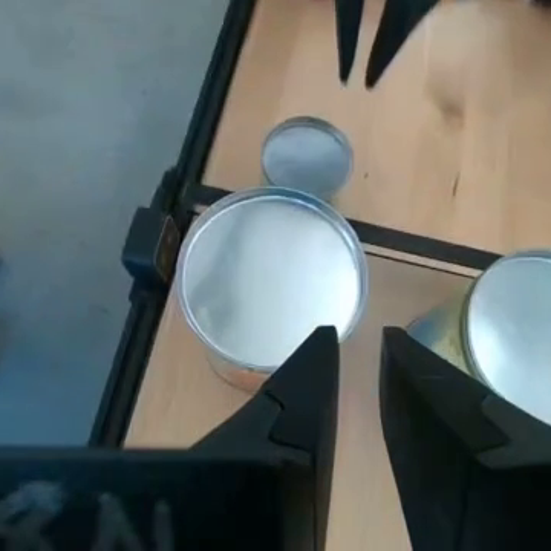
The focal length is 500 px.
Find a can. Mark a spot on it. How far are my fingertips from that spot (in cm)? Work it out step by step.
Where the fingertips would meet: pixel (357, 359), depth: about 10.9 cm
Can: pixel (273, 260), depth: about 18.5 cm
Ahead = object depth - fingertip depth = 18.5 - 10.9 = 7.6 cm
Right of the fingertips: about -2.3 cm
Down from the fingertips: about -2.3 cm
Total distance = sqrt(ahead^2 + right^2 + down^2) = sqrt(7.6^2 + (-2.3)^2 + (-2.3)^2) = 8.3 cm
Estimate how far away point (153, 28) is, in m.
1.483
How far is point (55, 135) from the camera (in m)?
1.339
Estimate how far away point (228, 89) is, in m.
0.499
